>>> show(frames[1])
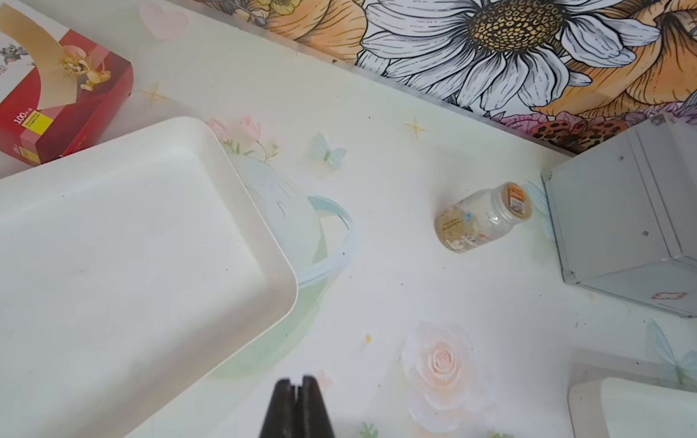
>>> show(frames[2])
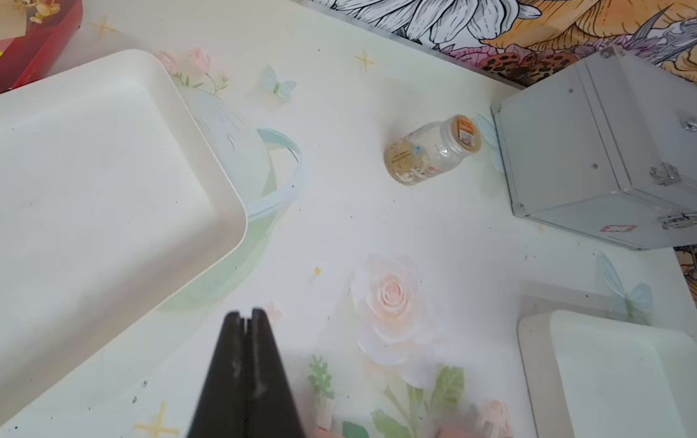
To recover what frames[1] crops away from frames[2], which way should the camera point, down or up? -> down
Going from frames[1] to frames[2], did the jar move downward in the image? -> no
